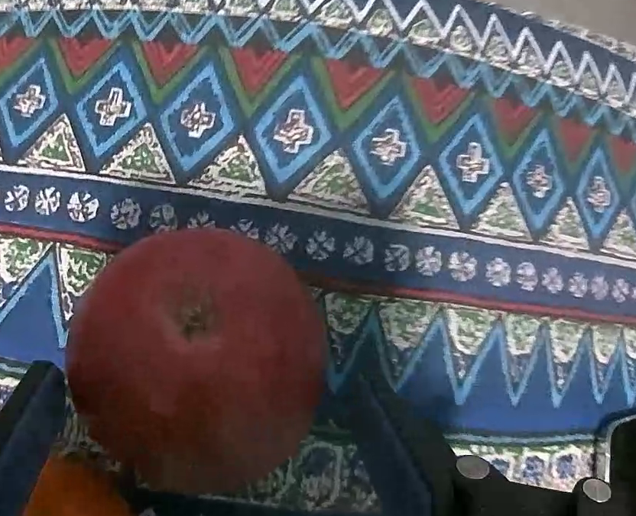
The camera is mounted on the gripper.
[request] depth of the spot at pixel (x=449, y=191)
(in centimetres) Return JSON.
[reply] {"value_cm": 18.1}
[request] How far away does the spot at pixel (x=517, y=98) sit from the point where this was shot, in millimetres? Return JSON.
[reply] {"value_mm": 183}
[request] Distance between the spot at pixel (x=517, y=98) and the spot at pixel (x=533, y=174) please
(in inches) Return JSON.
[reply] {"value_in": 1.3}
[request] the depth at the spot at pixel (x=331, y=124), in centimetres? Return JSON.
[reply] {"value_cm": 17.4}
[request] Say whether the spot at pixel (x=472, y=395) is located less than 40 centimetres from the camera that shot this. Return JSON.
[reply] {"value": true}
